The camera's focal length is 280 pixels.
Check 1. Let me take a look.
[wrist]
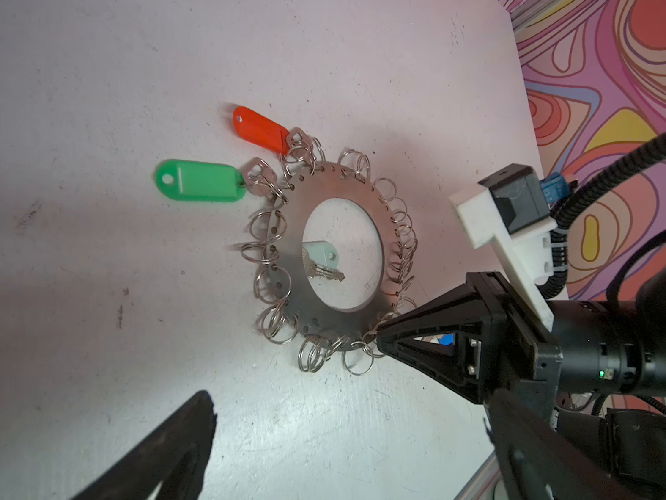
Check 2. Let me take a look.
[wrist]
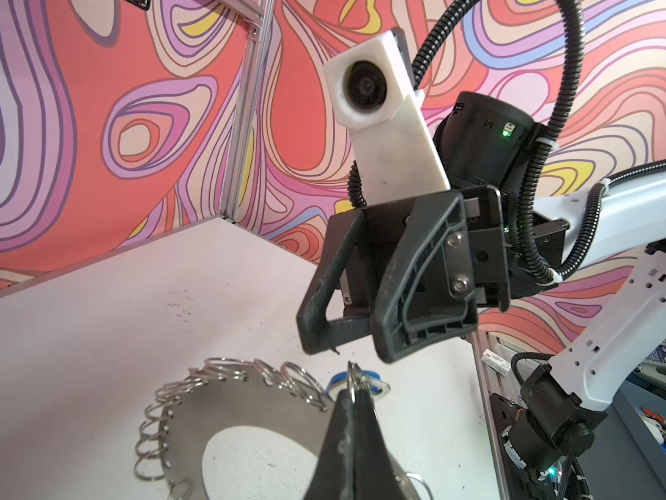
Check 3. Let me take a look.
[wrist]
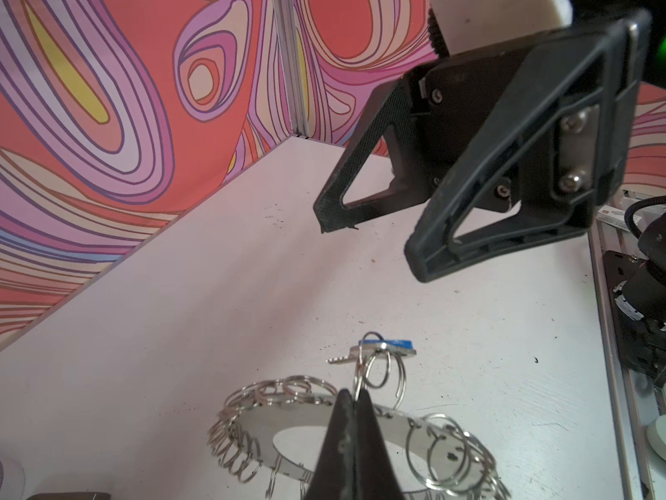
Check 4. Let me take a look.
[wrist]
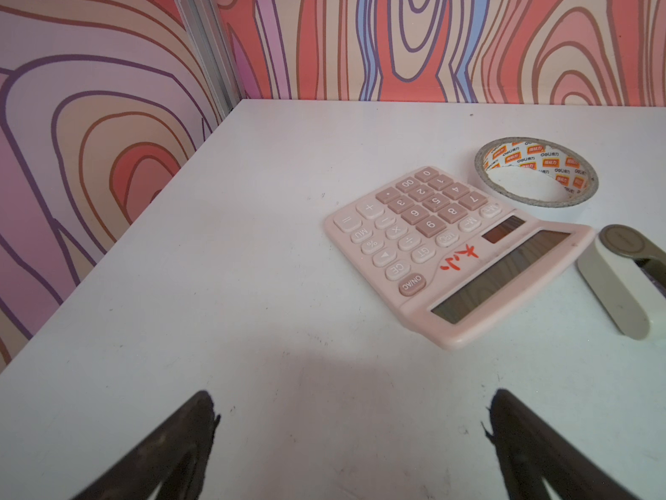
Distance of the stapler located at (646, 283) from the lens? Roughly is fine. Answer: The camera is 153 millimetres from the stapler located at (646, 283).
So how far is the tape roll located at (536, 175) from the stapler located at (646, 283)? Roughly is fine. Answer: Best guess: 123 millimetres.
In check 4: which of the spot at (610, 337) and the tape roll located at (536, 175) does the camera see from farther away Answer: The tape roll located at (536, 175) is the more distant one.
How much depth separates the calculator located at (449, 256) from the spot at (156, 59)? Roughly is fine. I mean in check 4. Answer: Approximately 160 millimetres.
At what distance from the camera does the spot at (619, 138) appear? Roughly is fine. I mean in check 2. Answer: It's roughly 502 millimetres from the lens.
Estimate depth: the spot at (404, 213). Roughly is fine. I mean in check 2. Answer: It's 147 millimetres away.
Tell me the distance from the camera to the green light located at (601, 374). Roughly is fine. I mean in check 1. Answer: About 161 millimetres.
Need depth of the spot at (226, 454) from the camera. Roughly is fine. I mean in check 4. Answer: It's about 154 millimetres away.
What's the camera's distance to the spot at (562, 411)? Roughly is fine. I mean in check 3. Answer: It's roughly 299 millimetres from the lens.
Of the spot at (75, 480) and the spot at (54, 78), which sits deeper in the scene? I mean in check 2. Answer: It would be the spot at (54, 78).
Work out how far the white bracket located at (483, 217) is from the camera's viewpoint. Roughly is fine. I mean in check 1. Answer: Somewhere near 138 millimetres.
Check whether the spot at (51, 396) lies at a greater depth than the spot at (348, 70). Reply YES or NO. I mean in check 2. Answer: YES.
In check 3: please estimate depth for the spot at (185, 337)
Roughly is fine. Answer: Around 399 millimetres.
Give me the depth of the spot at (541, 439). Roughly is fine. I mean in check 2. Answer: 387 millimetres or so.
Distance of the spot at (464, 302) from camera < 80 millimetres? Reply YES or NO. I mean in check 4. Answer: NO.
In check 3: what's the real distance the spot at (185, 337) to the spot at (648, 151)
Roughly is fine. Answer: 850 millimetres or so.
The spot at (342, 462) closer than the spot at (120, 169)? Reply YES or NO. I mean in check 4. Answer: YES.
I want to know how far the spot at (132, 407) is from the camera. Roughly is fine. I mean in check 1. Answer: Estimated at 144 millimetres.
